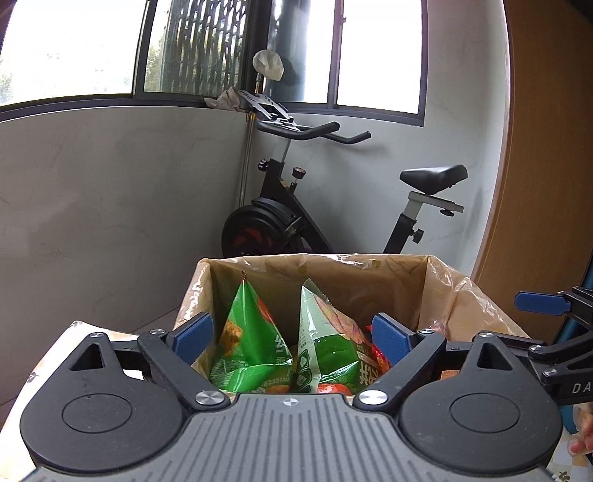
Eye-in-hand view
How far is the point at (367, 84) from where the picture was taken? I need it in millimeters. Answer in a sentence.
In this image, the depth of the point at (367, 84) is roughly 1182 mm.
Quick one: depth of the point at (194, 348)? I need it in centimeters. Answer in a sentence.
The range from the camera to the point at (194, 348) is 11.0 cm.
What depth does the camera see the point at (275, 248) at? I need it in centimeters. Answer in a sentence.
From the lens, the point at (275, 248) is about 117.9 cm away.
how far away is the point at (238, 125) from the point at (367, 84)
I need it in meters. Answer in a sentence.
The distance from the point at (367, 84) to the point at (238, 125) is 0.693 m.
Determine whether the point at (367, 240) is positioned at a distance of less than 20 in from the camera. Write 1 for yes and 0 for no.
0
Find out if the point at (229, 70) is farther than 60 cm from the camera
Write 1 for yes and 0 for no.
1
